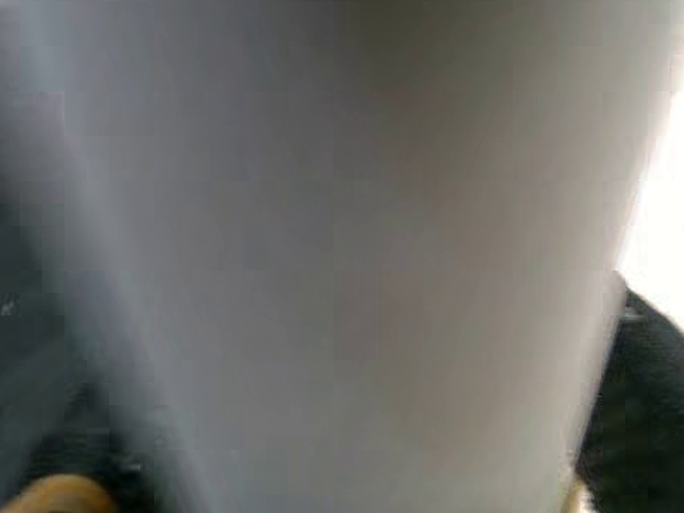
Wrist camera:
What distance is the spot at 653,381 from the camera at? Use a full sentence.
Measured from the camera, the spot at 653,381 is 0.061 metres away.

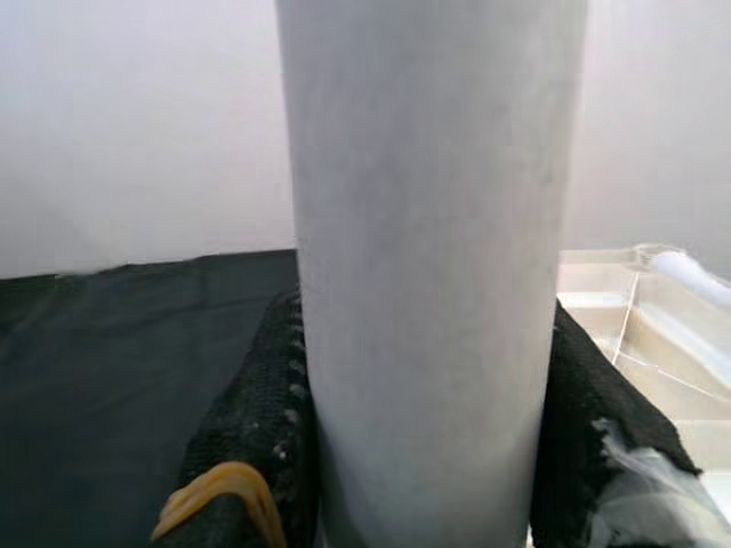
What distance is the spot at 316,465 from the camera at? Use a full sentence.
Measured from the camera, the spot at 316,465 is 0.065 metres away.

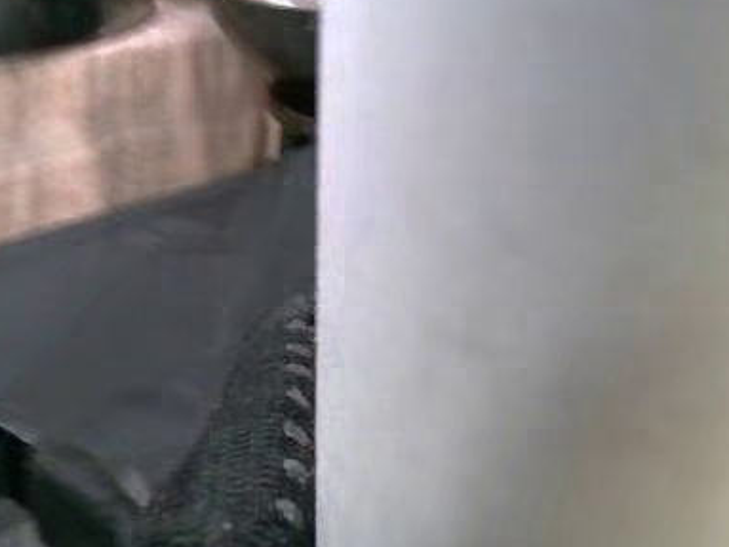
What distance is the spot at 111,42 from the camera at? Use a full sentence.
Measured from the camera, the spot at 111,42 is 0.702 metres away.

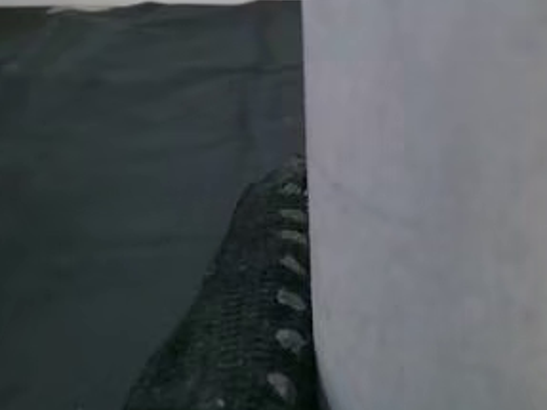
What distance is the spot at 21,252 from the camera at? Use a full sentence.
Measured from the camera, the spot at 21,252 is 0.382 metres away.

